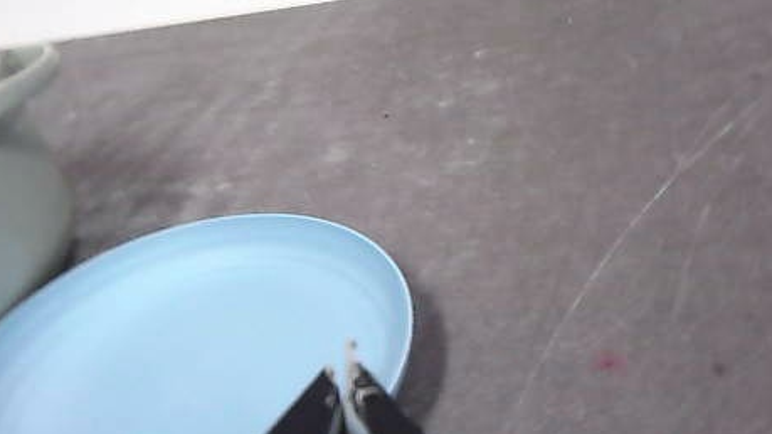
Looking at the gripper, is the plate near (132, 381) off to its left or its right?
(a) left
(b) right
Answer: (a) left
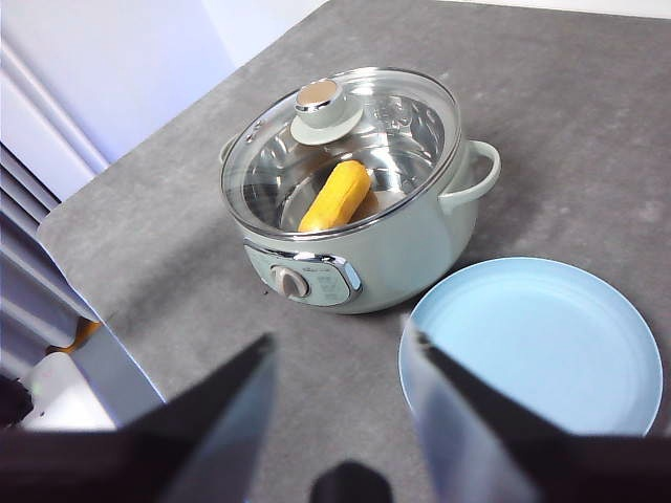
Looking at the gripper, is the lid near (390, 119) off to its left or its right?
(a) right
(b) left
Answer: (a) right
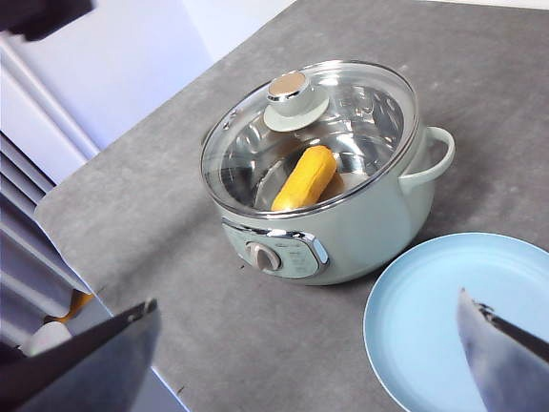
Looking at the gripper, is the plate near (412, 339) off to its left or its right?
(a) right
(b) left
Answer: (a) right
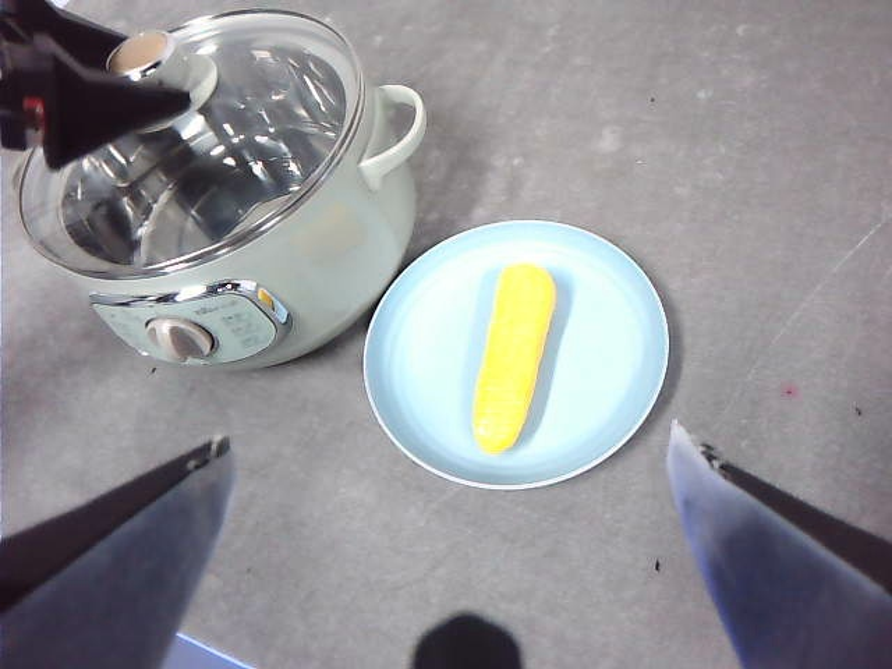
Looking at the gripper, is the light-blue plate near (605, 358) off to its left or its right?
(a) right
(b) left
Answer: (a) right
